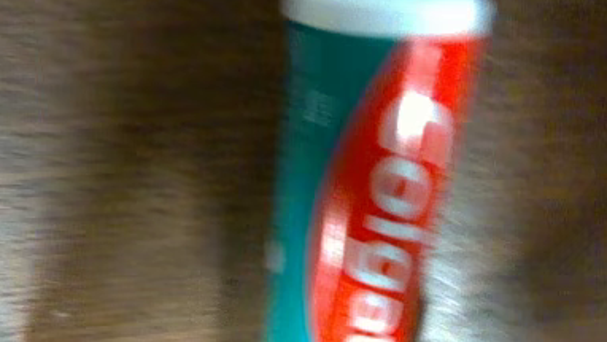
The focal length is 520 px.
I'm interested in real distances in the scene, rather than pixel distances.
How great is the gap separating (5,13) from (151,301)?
0.053 meters

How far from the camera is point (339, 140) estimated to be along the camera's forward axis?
63mm

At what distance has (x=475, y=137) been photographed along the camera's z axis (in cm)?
8.8

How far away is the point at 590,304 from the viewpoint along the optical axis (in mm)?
107

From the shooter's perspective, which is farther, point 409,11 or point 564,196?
point 564,196

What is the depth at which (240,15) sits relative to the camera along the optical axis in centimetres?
7.4

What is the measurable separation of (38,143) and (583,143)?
0.088m

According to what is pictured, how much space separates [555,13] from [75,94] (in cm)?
7.2

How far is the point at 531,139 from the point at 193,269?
0.061 m

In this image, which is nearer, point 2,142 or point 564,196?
point 2,142

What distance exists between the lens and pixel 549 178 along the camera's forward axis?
93 millimetres

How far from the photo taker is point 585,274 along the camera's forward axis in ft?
0.341

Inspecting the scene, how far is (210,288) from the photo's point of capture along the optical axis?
0.092 metres

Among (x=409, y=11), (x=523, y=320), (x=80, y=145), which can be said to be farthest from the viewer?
(x=523, y=320)

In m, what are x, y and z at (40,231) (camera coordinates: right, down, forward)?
(-0.044, 0.010, 0.082)

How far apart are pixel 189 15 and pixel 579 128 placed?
0.213ft

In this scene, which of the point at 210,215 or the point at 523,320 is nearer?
the point at 210,215

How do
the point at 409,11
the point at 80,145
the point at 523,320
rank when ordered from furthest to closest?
the point at 523,320
the point at 80,145
the point at 409,11

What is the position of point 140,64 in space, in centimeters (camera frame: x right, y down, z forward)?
(-2.4, -1.6, 7.4)

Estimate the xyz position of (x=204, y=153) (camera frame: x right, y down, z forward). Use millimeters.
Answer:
(-16, -3, 81)

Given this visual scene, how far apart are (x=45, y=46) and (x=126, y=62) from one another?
1.2 centimetres

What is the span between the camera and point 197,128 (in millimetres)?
79

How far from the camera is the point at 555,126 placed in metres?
0.090
